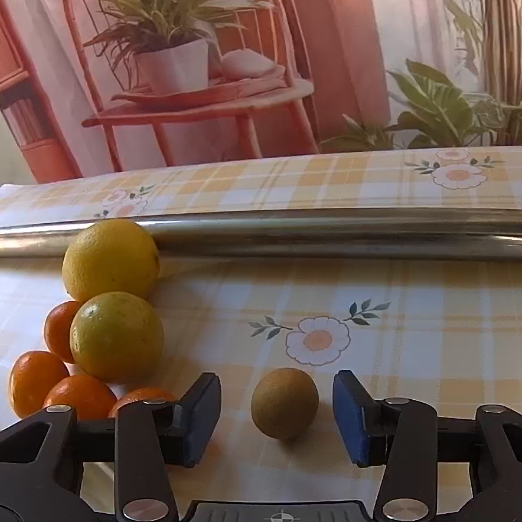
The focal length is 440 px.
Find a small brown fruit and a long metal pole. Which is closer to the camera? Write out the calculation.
Small brown fruit: at (285, 399), depth ≈ 16.4 cm
Long metal pole: at (321, 234), depth ≈ 23.5 cm
Depths: 16.4 < 23.5
Closer: small brown fruit
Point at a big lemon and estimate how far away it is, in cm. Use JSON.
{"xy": [114, 255], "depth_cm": 22.9}
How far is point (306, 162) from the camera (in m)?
0.35
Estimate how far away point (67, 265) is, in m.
0.24
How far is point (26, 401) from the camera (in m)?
0.19
